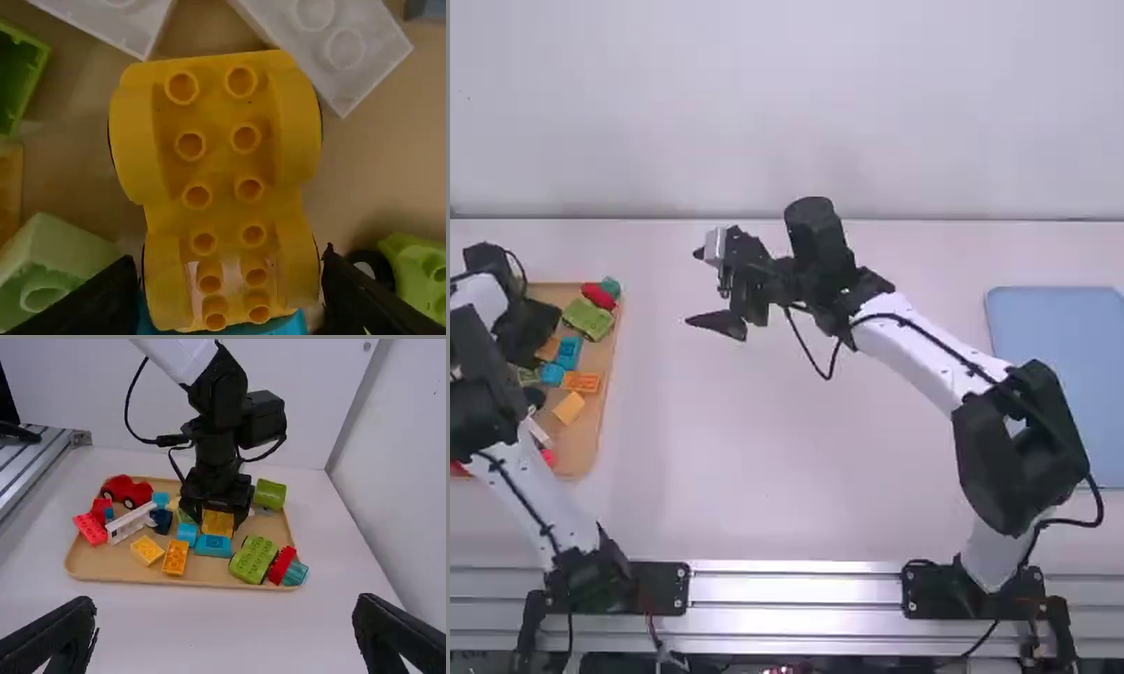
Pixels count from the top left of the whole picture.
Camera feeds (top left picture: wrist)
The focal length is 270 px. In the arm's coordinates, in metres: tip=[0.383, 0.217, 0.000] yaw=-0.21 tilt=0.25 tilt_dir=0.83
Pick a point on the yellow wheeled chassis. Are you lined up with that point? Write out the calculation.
Yellow wheeled chassis: at (217, 163)
Going straight down, the gripper lands at: (229, 269)
Gap right in the image ≈ -0.004 m
Gap up in the image ≈ 0.039 m
Image right, in the arm's axes = (cos(yaw), sin(yaw)) = (cos(-0.21), sin(-0.21)) = (0.978, -0.208)
Image up, in the arm's axes = (-sin(yaw), cos(yaw)) = (0.208, 0.978)
Move = gap right × image right + gap up × image up = -0.004 × (0.978, -0.208) + 0.039 × (0.208, 0.978) = (0.004, 0.039) m
Goal = tip + move = (0.383, 0.217) + (0.004, 0.039) = (0.387, 0.256) m
Distance to move = √(0.004² + 0.039²) = 0.039 m
Lined up (within 0.02 m)? 0.039 ≥ 0.02, so no
